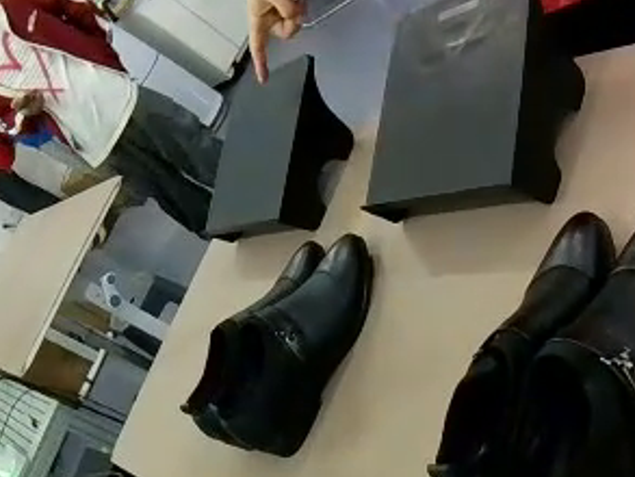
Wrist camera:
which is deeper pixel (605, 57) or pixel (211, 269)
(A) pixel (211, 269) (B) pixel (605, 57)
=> A
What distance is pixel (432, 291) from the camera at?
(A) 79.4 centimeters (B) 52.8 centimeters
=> A
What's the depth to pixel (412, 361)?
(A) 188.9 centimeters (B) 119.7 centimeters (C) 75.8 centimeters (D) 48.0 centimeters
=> C
